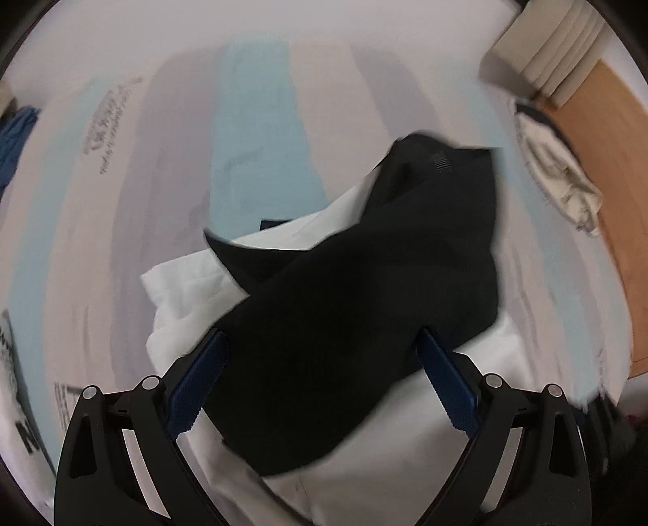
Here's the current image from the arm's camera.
Input: Give the depth of the spot at pixel 183,173 relative to the camera. I need it in millimetres.
Output: The depth is 284 millimetres.
Input: How far from the camera would you say the spot at pixel 351,391 is (millimetres)?
Output: 118 millimetres or so.
Input: Tell me the distance from the viewpoint to the spot at pixel 352,83. I need it in millimetres.
Output: 400 millimetres.
